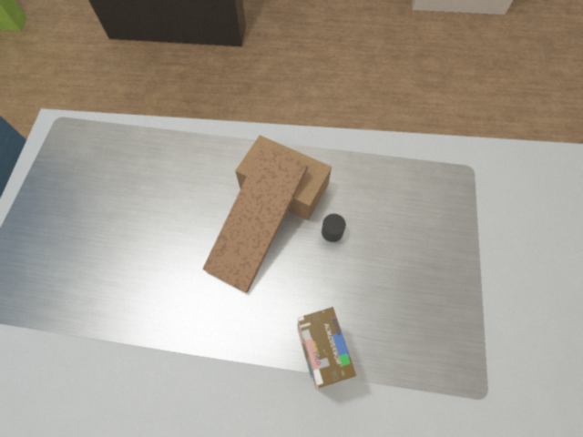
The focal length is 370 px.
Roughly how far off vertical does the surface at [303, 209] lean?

0°.

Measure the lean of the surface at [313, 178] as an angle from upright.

90°.

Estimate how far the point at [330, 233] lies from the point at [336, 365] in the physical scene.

182 mm.

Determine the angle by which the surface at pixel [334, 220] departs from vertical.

90°.

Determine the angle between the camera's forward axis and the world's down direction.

24°.

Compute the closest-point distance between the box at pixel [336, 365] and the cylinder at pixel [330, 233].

109 mm.

